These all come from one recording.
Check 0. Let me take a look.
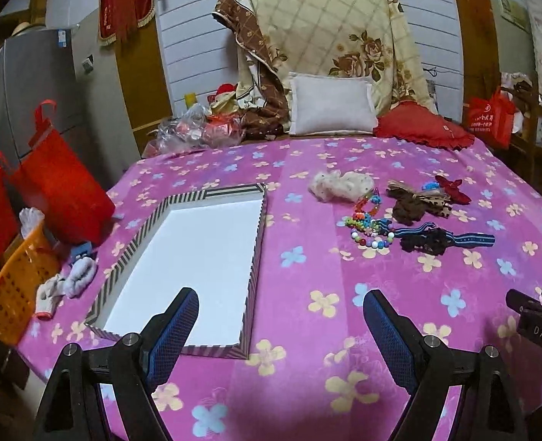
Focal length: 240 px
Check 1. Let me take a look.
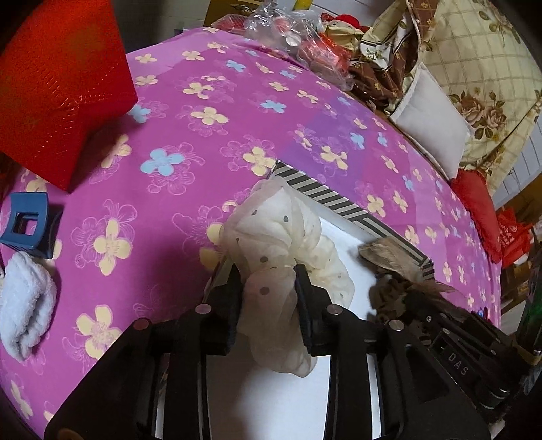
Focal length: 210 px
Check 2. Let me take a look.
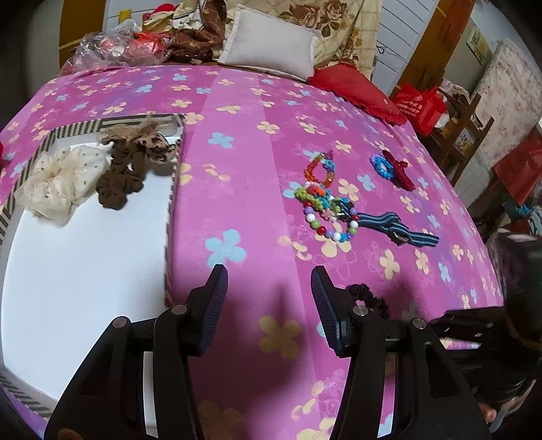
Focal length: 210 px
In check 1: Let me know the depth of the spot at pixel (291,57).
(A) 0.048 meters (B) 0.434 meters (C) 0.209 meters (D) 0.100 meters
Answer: (B) 0.434 meters
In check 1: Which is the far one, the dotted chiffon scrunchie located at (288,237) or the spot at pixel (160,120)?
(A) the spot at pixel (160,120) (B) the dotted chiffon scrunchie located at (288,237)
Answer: (A) the spot at pixel (160,120)
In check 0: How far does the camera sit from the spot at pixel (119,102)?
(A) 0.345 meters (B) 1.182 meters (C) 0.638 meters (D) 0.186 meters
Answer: (B) 1.182 meters
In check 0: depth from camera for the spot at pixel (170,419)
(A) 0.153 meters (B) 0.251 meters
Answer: (A) 0.153 meters
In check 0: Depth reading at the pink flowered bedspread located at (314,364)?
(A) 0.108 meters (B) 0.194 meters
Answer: (B) 0.194 meters
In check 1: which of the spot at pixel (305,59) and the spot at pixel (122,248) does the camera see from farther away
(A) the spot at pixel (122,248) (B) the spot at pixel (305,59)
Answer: (B) the spot at pixel (305,59)
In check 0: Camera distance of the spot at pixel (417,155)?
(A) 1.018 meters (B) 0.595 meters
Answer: (B) 0.595 meters
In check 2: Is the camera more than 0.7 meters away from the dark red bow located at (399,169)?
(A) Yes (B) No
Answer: (B) No
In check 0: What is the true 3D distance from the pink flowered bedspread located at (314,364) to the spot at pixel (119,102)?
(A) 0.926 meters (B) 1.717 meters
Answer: (B) 1.717 meters
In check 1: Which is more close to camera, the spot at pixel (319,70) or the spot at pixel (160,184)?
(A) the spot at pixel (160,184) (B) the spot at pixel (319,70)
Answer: (A) the spot at pixel (160,184)
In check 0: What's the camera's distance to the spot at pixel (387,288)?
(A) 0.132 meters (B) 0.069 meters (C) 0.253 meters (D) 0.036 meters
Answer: (C) 0.253 meters
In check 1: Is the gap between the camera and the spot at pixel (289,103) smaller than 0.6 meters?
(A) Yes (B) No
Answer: (A) Yes
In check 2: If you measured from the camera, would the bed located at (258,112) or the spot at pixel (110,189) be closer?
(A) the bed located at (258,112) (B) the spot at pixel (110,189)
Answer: (B) the spot at pixel (110,189)
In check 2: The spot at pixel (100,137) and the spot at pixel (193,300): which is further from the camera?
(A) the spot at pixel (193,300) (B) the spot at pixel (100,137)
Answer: (B) the spot at pixel (100,137)
